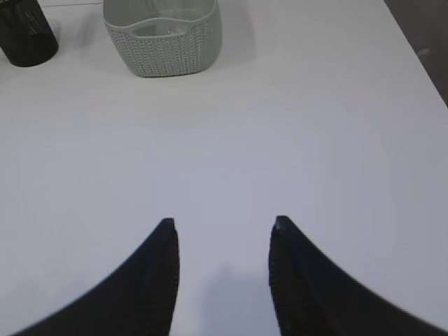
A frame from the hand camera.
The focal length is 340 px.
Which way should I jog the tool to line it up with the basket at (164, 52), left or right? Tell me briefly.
Going by the photo, left.
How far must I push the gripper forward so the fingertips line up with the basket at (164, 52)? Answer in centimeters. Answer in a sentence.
The basket at (164, 52) is 38.0 cm ahead.
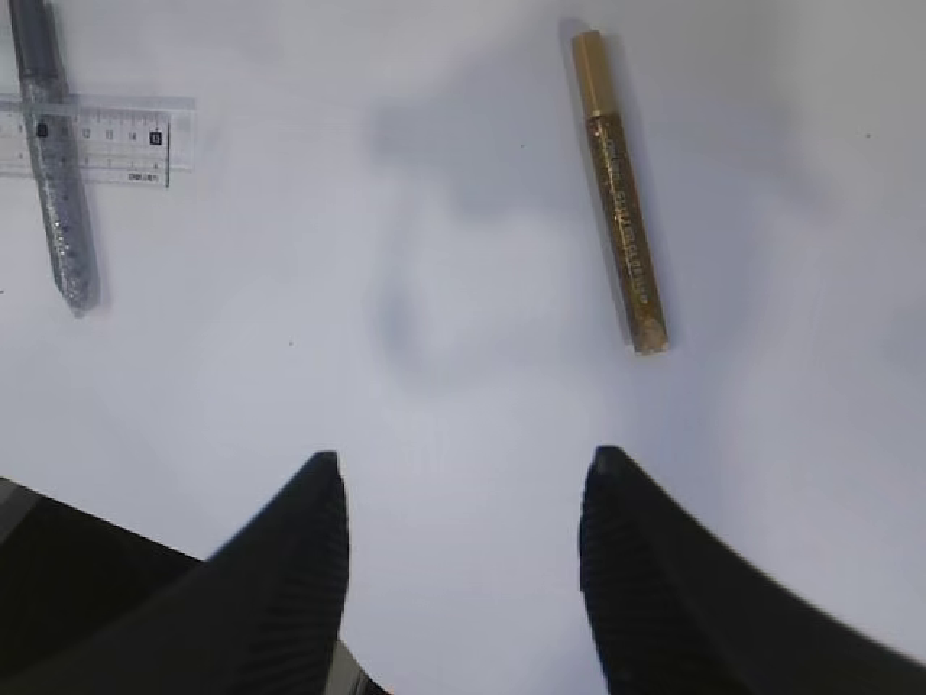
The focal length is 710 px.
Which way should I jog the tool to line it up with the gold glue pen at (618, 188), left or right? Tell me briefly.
Going by the photo, right.
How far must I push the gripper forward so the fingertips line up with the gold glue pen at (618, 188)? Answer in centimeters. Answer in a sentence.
The gold glue pen at (618, 188) is 17.4 cm ahead.
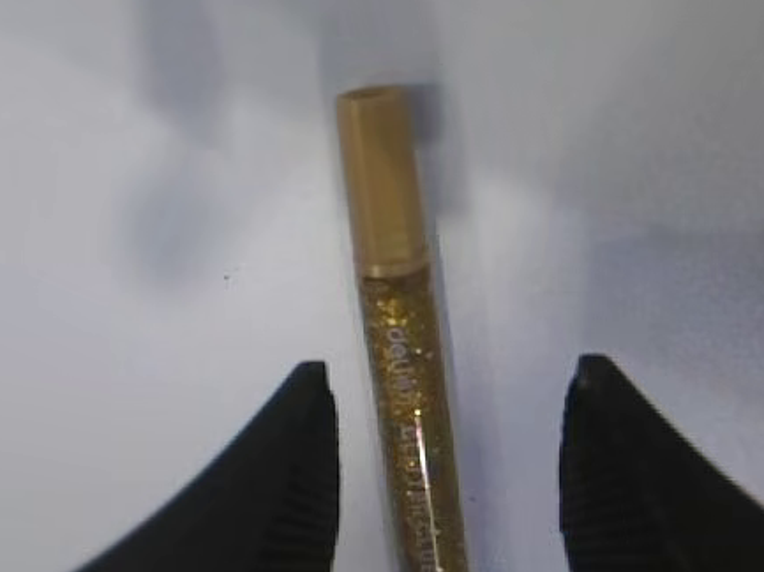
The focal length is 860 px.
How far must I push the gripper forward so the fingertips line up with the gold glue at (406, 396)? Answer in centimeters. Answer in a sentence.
The gold glue at (406, 396) is 3.2 cm ahead.
